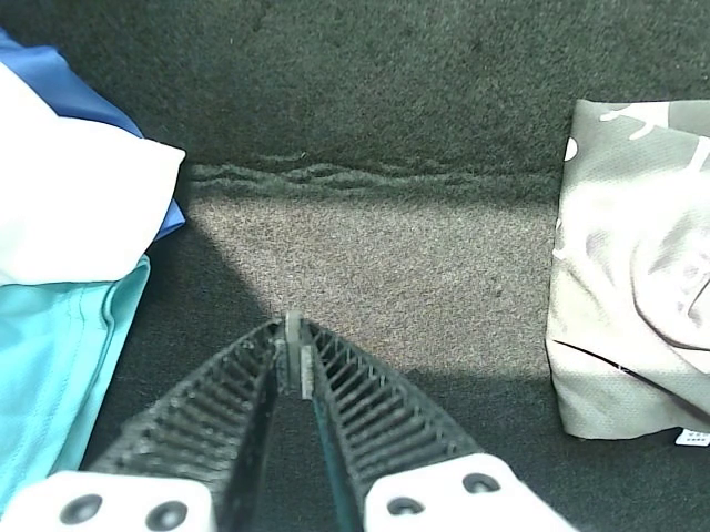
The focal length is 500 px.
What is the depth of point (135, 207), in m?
0.209
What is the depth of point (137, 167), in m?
0.211
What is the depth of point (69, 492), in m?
0.075
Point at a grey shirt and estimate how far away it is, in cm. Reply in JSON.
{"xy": [632, 278], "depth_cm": 23.1}
